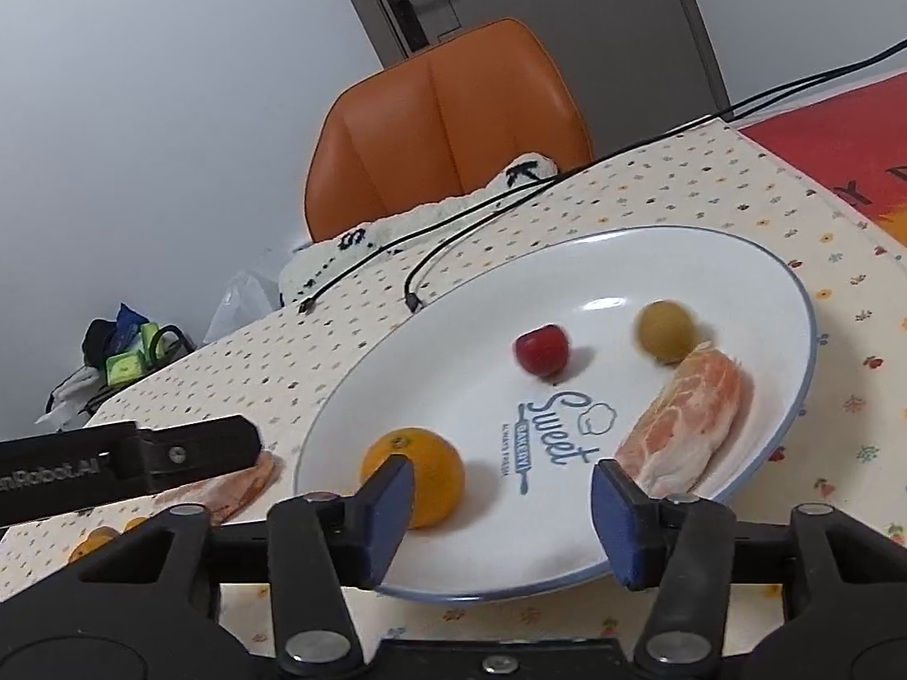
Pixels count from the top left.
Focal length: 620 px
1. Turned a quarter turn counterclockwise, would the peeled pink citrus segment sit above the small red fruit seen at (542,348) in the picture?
yes
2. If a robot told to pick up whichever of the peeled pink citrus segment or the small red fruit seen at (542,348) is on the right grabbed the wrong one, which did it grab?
the small red fruit
